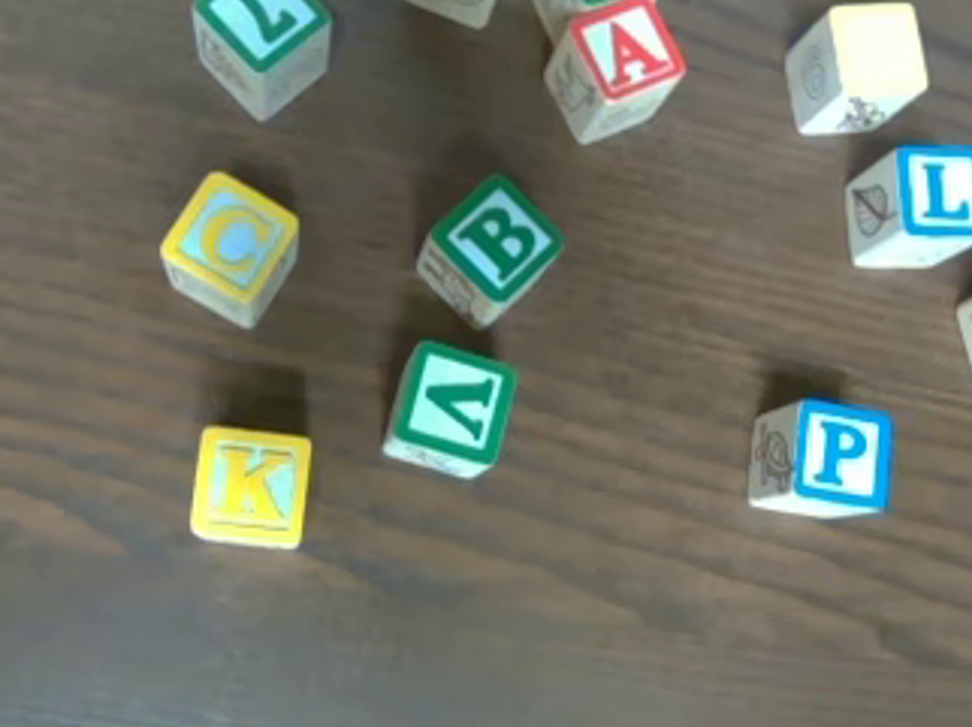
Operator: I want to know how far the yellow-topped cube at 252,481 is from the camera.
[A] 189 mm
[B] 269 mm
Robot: B
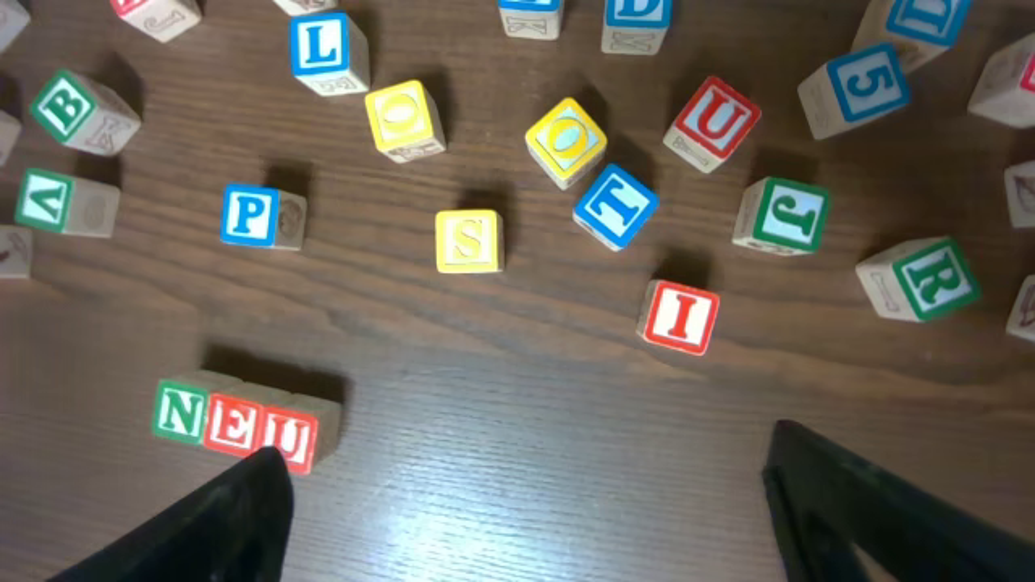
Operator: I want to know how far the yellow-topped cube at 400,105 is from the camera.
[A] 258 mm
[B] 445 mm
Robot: A
